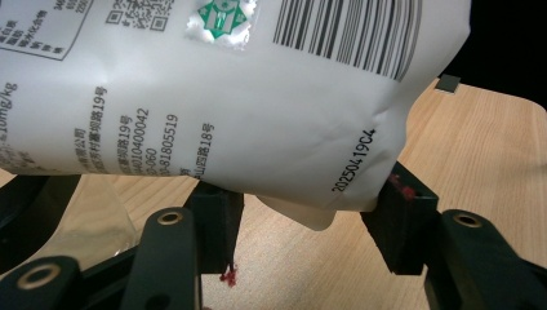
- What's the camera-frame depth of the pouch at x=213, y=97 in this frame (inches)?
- ~2.2 in
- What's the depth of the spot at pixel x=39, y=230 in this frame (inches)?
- ~3.3 in
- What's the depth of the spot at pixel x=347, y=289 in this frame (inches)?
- ~5.7 in
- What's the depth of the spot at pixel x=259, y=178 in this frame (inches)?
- ~2.5 in
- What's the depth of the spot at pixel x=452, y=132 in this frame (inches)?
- ~10.0 in
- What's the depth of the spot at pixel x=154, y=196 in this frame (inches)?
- ~7.6 in
